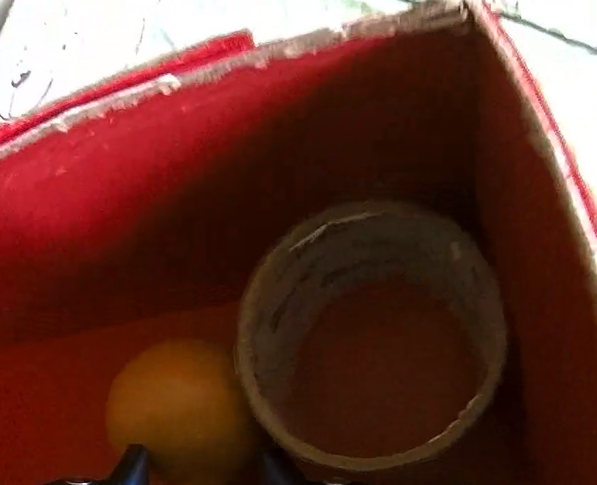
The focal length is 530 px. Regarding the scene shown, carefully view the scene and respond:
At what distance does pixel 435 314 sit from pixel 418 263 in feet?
0.083

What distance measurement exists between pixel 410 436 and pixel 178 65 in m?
0.144

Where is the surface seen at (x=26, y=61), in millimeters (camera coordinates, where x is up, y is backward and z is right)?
(155, -369, -210)

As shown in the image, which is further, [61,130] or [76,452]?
[76,452]

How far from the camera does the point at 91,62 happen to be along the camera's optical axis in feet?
1.112

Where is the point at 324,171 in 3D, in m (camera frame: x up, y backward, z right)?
(0.021, -0.158, 0.008)

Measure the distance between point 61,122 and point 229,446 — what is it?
0.096m

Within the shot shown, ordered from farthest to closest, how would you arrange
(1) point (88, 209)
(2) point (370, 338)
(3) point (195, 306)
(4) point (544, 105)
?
(3) point (195, 306), (2) point (370, 338), (1) point (88, 209), (4) point (544, 105)

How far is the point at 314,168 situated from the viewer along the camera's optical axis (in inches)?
6.16

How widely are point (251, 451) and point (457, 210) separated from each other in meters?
0.101

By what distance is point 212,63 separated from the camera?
0.118 meters

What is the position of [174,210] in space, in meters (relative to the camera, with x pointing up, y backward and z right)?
(0.011, -0.166, -0.039)

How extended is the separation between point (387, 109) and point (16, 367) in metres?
0.221

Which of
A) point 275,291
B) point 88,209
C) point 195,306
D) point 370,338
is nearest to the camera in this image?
point 88,209

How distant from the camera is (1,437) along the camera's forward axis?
22.4 cm

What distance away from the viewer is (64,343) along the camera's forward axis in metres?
0.238

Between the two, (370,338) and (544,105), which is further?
(370,338)

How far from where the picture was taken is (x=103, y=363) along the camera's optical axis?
0.747 ft

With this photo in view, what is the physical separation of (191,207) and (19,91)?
278mm

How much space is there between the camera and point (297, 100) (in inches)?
5.12

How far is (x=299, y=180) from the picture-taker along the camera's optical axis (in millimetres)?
161

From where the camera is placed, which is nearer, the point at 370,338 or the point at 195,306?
the point at 370,338

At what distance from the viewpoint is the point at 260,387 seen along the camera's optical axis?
0.452 feet
